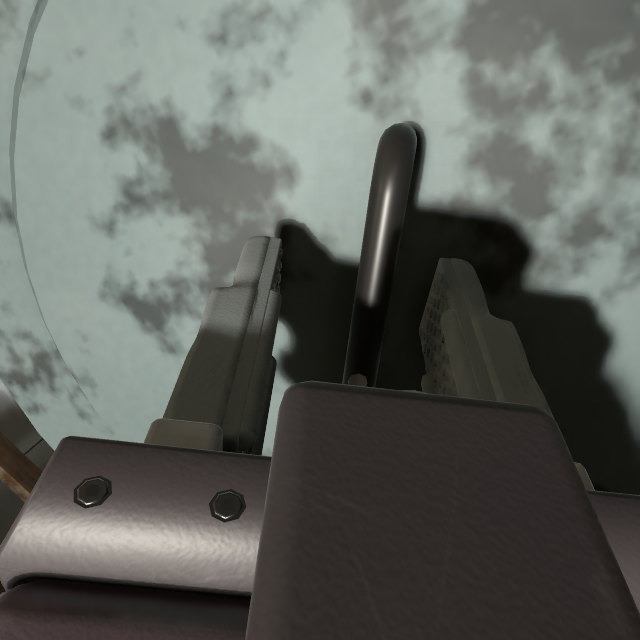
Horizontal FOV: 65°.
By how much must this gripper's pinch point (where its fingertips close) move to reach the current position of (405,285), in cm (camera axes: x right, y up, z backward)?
(1.8, 0.1, -1.2)

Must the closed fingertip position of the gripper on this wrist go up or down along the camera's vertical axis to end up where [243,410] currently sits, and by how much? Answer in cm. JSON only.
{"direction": "down", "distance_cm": 2.7}

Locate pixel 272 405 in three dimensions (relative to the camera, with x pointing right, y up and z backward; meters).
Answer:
(-0.019, -0.034, -0.200)

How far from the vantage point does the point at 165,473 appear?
7.0 centimetres

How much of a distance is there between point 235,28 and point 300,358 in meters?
0.11

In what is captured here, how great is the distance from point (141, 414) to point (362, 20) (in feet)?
0.56

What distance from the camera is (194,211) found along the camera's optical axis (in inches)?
6.93

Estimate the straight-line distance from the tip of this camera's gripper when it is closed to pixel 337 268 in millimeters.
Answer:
16

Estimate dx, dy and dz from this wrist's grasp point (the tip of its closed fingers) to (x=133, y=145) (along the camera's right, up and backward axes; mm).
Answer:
(-75, 49, -15)

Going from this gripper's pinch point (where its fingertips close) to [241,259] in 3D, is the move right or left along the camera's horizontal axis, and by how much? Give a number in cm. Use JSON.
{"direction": "left", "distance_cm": 3.2}

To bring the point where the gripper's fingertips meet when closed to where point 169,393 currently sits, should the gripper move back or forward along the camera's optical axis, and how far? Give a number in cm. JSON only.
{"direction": "forward", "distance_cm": 5.2}

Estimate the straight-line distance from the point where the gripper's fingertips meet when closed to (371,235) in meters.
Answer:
0.03

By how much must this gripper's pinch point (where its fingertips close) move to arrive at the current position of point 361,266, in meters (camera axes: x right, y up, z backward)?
(0.000, 0.004, 0.023)

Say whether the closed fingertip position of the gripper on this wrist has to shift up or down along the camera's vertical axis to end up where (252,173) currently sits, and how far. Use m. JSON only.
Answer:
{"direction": "up", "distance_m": 0.038}

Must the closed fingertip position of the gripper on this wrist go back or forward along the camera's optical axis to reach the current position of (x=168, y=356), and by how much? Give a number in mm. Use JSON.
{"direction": "forward", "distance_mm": 44}

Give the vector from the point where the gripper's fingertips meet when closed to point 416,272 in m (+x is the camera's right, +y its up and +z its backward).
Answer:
(0.021, 0.005, -0.010)

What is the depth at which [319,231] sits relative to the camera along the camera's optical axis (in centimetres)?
16.8

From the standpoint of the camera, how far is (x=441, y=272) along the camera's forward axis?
0.478 feet

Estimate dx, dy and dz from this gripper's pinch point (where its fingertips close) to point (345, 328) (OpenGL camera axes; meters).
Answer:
(-0.002, -0.014, -0.022)

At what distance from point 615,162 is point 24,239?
20.8 cm
